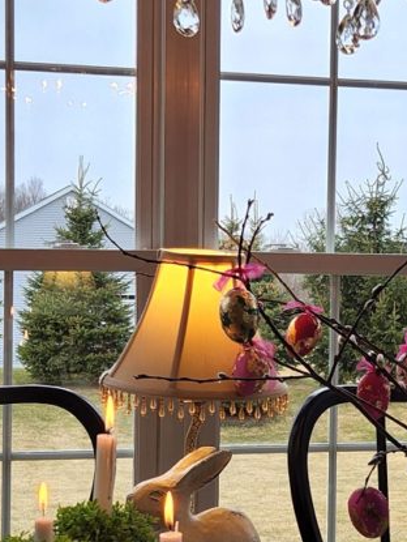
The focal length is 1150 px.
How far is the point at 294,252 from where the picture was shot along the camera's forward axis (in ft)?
8.41

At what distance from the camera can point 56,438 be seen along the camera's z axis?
247 cm

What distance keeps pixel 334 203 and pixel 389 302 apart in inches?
10.4

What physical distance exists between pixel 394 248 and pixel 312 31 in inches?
20.6

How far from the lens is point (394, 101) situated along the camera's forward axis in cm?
263

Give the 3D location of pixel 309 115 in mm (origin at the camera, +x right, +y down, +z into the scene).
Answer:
(240, -350, 2590)

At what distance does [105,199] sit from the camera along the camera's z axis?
2501mm

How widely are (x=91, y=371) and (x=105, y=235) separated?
304mm

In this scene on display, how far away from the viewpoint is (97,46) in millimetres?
2500

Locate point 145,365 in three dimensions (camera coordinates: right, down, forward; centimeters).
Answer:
(-9, 15, 180)

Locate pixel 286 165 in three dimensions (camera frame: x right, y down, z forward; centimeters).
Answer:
(19, -24, 257)

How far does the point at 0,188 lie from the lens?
2.47 meters

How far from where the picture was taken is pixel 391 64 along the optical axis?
2.63 metres

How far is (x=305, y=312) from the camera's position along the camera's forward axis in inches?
50.9

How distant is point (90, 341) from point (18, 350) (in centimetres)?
15

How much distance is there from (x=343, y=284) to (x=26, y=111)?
0.79 metres

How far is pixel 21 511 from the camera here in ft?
8.05

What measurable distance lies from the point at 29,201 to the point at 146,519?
142 cm
